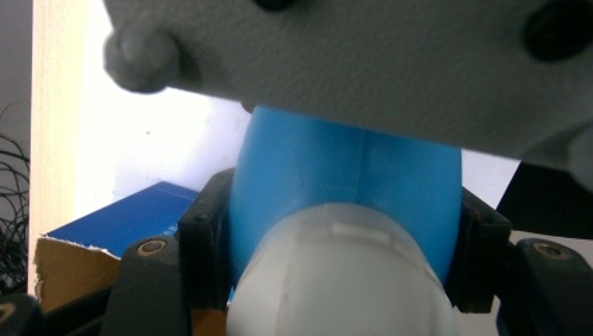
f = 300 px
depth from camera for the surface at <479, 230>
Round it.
7 cm
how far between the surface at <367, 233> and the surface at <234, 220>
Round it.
4 cm
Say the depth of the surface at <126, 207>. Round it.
30 cm
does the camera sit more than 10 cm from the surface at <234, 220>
No
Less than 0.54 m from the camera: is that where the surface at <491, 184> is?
Yes
